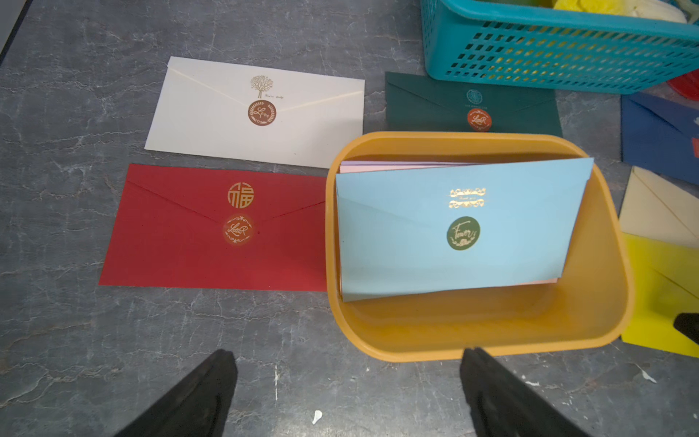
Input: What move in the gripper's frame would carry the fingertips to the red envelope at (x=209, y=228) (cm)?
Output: It's 13.2 cm to the left, 2.5 cm down and 14.5 cm forward.
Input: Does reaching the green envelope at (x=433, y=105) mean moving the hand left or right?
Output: Right, I think.
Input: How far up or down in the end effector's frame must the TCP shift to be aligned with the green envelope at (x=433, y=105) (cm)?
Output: Move 7.1 cm up.
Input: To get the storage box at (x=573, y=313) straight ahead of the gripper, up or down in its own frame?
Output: To aim directly at the storage box at (x=573, y=313), the end effector must shift, in its own frame, down.
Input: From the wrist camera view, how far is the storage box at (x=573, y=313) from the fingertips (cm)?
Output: It measures 23.9 cm.
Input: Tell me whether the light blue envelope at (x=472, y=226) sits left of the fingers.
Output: No
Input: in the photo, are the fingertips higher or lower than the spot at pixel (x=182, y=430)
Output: The fingertips are higher in the photo.
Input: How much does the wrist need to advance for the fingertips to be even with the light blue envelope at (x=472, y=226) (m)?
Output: Approx. 0.126 m.
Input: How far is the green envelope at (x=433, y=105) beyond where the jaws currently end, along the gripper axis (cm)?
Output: Roughly 25.2 cm.
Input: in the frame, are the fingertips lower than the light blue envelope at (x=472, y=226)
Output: Yes.
